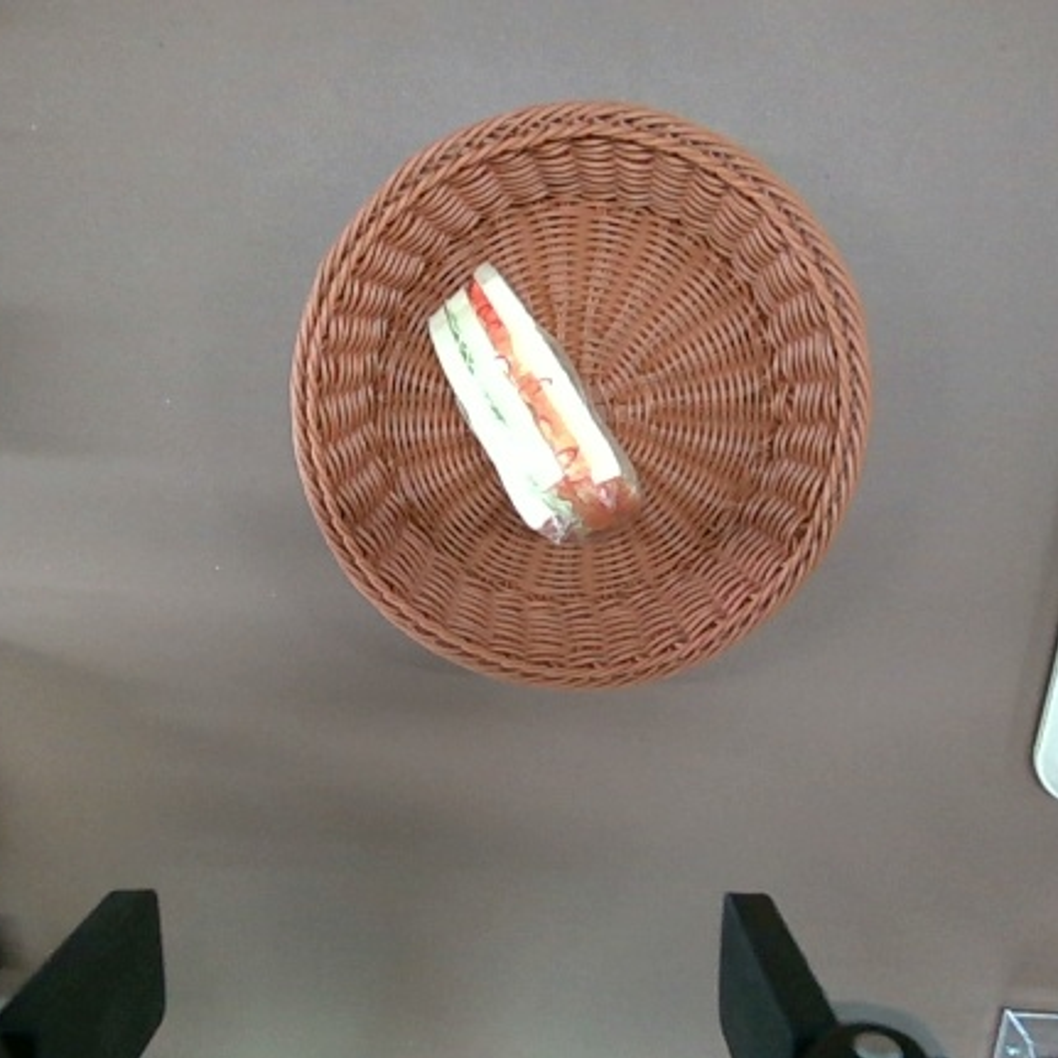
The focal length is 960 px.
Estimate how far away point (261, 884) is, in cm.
62.9
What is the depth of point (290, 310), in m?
0.53
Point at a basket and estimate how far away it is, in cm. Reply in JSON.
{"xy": [757, 529], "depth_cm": 52.2}
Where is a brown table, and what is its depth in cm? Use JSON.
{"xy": [23, 666], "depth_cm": 59.2}
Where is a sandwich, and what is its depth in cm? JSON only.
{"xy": [533, 411], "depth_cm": 43.5}
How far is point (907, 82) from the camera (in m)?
0.48
